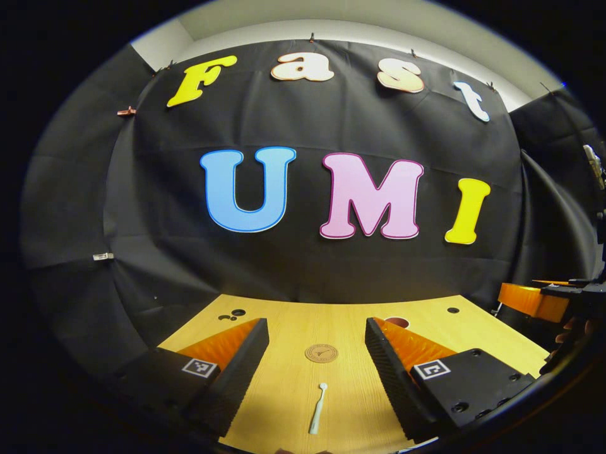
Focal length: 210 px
What is the depth value of the round coaster at (321, 353)?
[A] 17.2 inches
[B] 10.3 inches
[C] 28.5 inches
Answer: A
What's the as-the-crow-flies distance from the surface at (377, 133) to the round coaster at (321, 353)?
[A] 30.6 inches
[B] 19.4 inches
[C] 48.2 inches
Answer: A
How far is the surface at (454, 143) away from the surface at (229, 301)?
[A] 78.0 inches
[B] 137.3 inches
[C] 241.7 inches
[D] 44.3 inches
Answer: D
What depth does the camera see the surface at (451, 135) at?
[A] 21.7 inches
[B] 35.6 inches
[C] 13.2 inches
Answer: A
